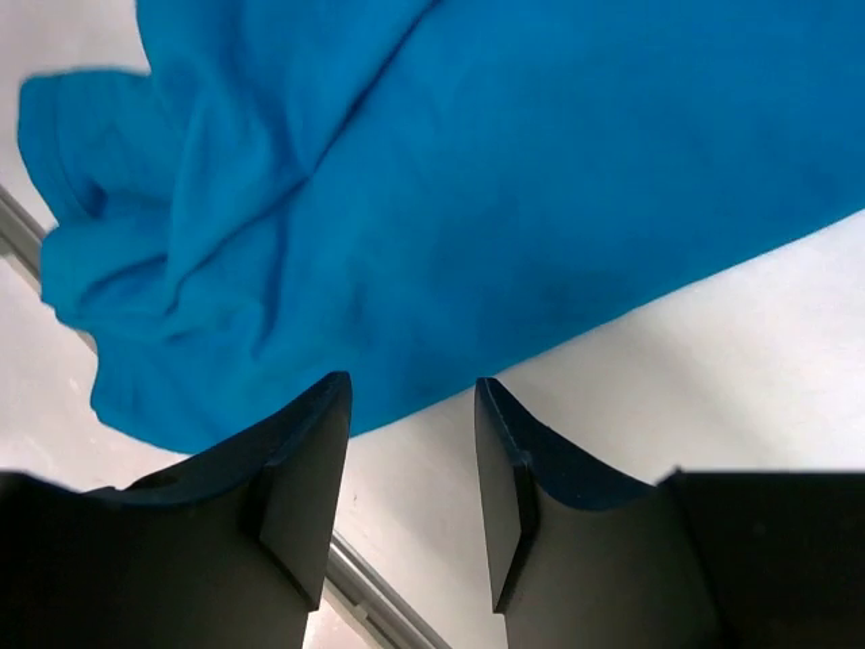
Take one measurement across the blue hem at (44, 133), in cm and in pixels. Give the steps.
True size ≈ 6.2 cm
Opposite edges: (33, 77), (61, 212)
Size in the image = √((61 - 33)² + (212 - 77)²) = 138 px
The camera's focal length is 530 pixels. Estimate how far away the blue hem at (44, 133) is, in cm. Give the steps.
Distance = focal length · true size / size in the image = 530 · 6.2 / 138 = 23.8 cm
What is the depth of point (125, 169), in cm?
23.9
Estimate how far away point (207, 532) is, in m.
0.061
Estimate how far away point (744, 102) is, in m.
0.141
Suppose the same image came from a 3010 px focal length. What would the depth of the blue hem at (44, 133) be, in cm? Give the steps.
Distance = focal length · true size / size in the image = 3010 · 6.2 / 138 = 135.2 cm
